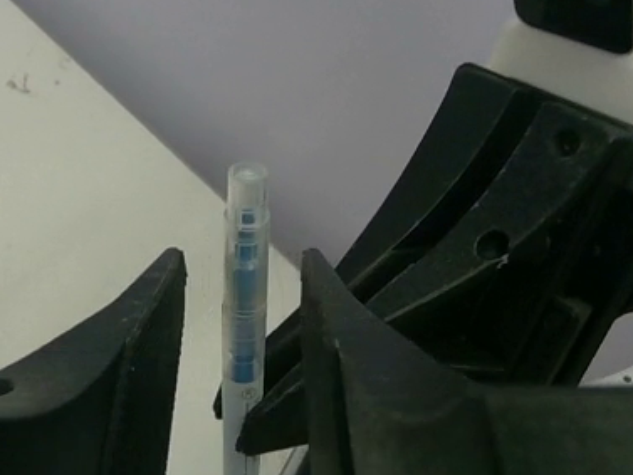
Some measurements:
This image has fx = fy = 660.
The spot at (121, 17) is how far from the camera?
The camera is 744 millimetres from the spot at (121, 17).
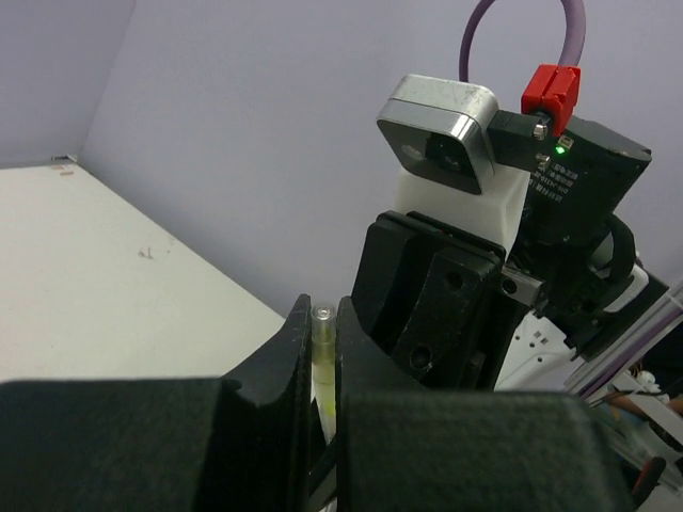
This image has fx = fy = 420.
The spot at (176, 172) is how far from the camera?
The camera is 814 millimetres from the spot at (176, 172).
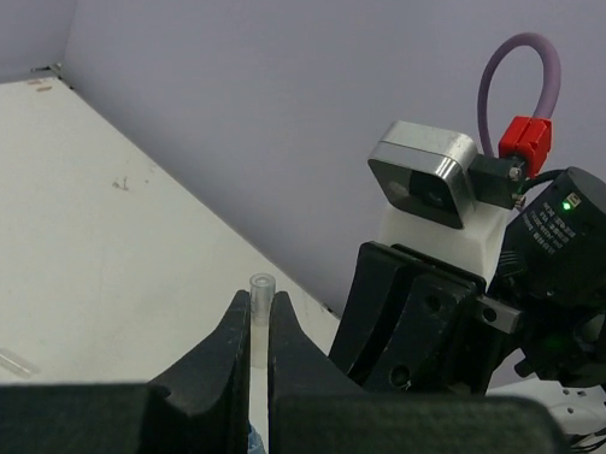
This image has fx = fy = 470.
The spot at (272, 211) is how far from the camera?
The camera is 790 millimetres from the spot at (272, 211).
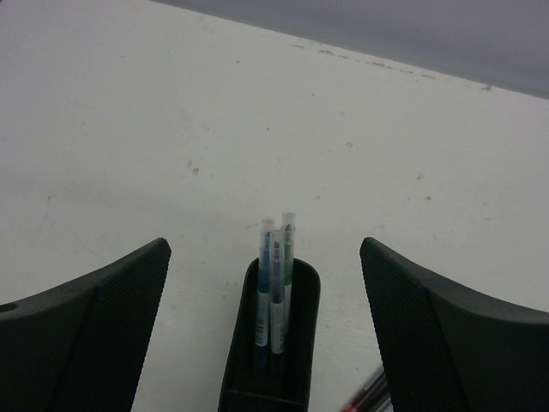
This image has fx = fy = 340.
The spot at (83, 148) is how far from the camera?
The camera is 353 millimetres from the spot at (83, 148).
